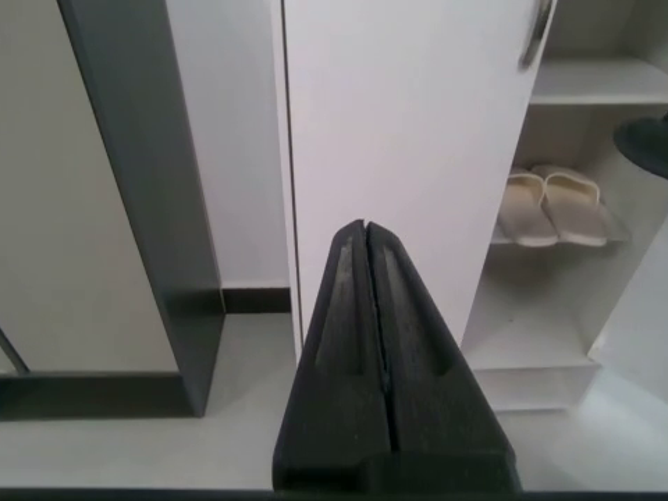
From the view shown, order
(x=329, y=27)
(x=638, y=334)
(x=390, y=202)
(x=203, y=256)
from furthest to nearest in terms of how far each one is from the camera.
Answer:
(x=203, y=256), (x=638, y=334), (x=390, y=202), (x=329, y=27)

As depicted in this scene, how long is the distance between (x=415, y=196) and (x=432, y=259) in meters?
0.10

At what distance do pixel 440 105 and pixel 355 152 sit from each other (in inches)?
3.79

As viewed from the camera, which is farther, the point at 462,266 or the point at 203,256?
the point at 203,256

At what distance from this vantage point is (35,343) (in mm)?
664

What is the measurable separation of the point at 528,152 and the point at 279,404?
61.0 centimetres

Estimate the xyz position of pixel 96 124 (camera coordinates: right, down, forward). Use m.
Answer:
(-0.237, -0.126, 0.461)

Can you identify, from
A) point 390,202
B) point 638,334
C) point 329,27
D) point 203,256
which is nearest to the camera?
point 329,27

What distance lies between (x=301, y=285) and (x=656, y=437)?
68.6cm

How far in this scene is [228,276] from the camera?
939 mm

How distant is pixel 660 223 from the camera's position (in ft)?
1.90

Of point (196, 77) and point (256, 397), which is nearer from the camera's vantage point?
point (196, 77)

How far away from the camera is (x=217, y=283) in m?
0.92

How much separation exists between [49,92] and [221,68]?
0.30 metres

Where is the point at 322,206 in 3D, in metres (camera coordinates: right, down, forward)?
(-0.015, -0.050, 0.532)

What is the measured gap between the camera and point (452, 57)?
434 millimetres

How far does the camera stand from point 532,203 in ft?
2.27

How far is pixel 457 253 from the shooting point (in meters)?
0.58

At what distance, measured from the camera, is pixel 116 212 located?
525mm

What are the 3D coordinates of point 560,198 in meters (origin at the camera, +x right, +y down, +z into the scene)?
(0.332, -0.077, 0.691)

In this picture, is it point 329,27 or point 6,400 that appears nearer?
point 329,27

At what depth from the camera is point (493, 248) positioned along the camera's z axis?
0.90 m

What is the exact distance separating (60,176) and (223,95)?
297mm
